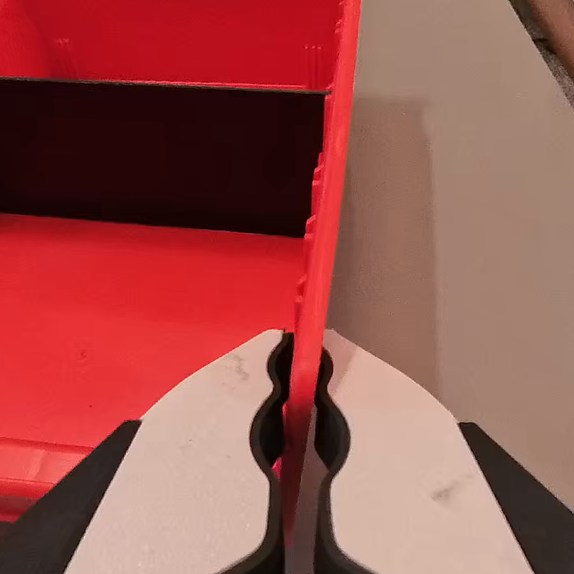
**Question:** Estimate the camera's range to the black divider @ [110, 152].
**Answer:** 23.6 centimetres

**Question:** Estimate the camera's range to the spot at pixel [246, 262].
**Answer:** 25.1 centimetres

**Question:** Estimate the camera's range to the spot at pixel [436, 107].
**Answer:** 33.2 centimetres

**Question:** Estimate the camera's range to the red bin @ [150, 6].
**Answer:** 32.2 centimetres

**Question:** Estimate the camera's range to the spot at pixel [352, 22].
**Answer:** 19.1 centimetres

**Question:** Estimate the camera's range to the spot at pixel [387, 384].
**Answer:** 10.3 centimetres

